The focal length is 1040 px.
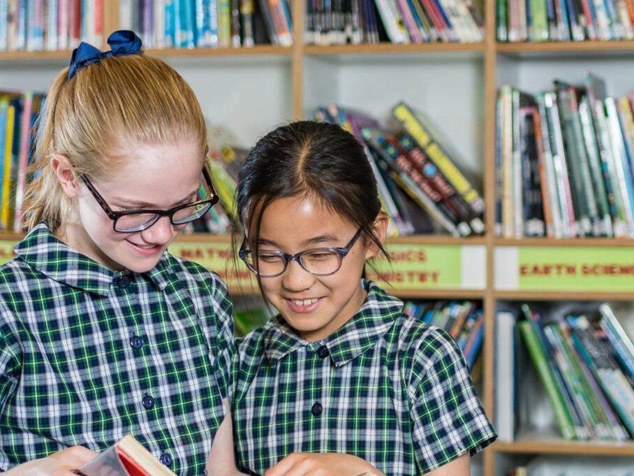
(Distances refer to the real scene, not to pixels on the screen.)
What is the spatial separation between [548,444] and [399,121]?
869 millimetres

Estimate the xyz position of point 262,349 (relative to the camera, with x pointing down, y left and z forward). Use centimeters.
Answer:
(15, 7, 140)

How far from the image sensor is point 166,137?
1.16 metres

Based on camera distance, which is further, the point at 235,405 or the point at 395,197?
the point at 395,197

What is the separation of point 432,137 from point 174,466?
55.6 inches

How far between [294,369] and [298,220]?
21 cm

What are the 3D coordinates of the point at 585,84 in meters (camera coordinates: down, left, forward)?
(-0.37, -0.65, 2.51)

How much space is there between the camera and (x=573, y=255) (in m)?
2.39

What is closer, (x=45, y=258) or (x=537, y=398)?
(x=45, y=258)

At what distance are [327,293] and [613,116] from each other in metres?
1.31

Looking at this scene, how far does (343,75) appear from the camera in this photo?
9.19 ft

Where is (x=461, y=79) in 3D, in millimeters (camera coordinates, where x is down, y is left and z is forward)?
(-415, -380, 2713)

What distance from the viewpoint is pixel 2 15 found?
2.70 metres

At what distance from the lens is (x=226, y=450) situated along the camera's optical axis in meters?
1.33

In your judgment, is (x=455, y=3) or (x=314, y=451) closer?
(x=314, y=451)

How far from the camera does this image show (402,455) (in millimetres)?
1290

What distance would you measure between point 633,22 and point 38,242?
1.61 m

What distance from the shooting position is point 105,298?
4.13 feet

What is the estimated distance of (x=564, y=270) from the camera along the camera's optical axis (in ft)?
7.85

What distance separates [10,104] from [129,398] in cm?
170

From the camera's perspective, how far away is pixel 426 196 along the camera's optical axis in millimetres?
2466
